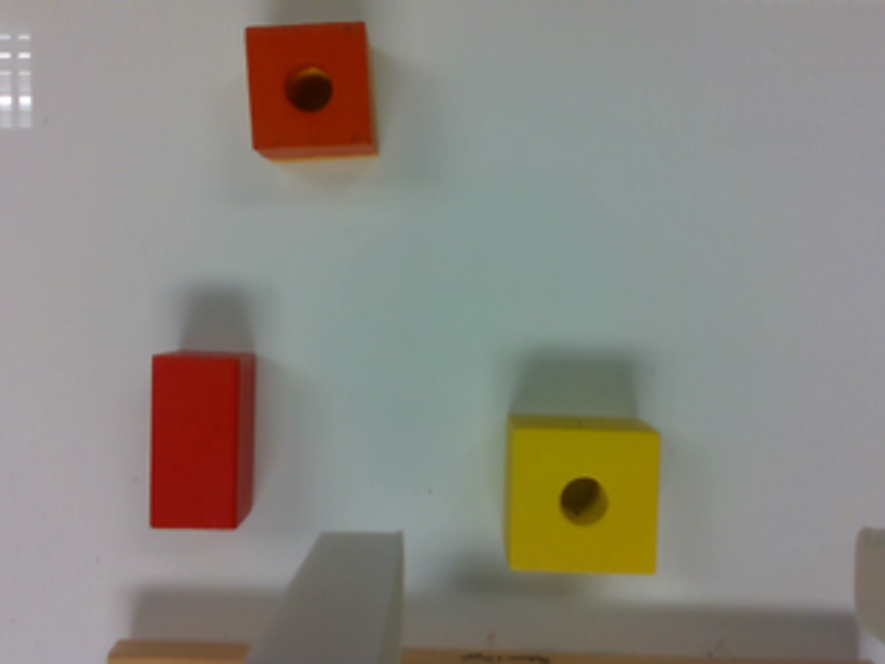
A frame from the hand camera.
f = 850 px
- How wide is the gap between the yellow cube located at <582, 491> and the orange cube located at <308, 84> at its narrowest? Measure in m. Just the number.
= 0.098
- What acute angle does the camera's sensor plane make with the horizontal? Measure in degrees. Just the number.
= 1
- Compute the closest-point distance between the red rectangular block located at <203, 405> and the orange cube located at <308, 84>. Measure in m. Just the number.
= 0.066
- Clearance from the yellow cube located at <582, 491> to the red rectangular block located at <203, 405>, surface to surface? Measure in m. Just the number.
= 0.087
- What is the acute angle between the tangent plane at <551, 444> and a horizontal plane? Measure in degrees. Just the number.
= 4
